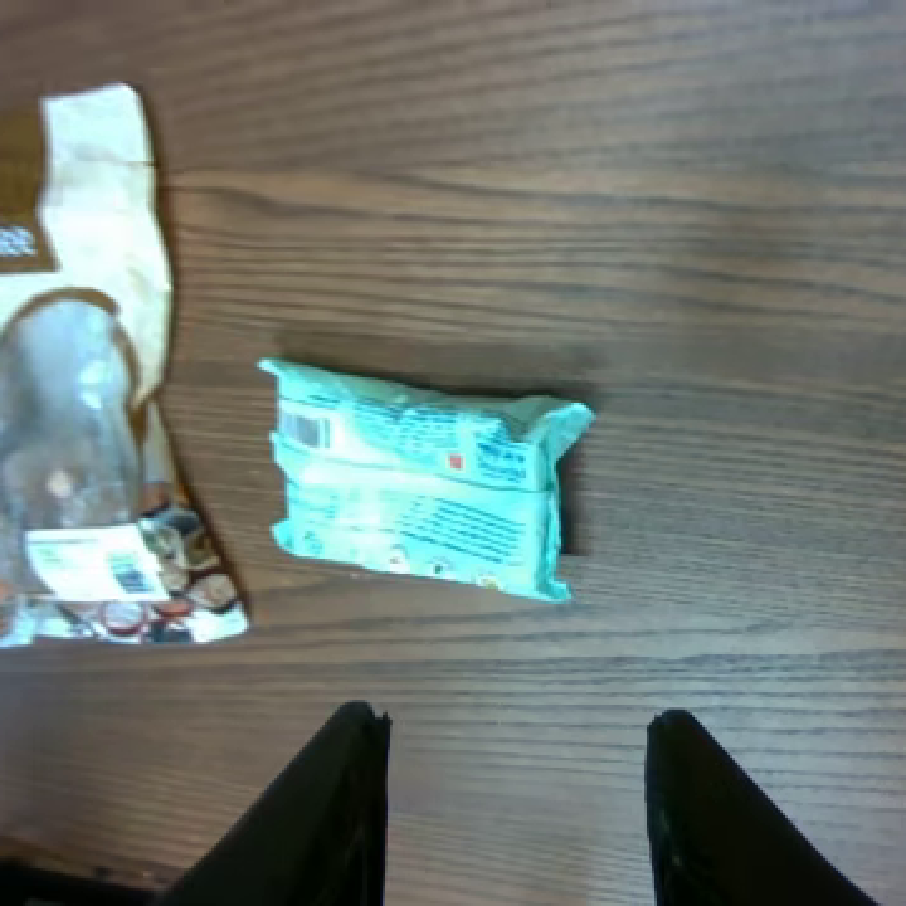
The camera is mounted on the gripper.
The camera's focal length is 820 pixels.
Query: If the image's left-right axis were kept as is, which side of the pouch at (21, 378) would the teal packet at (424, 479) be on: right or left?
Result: right
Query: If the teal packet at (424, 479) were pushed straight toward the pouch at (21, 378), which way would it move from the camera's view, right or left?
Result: left
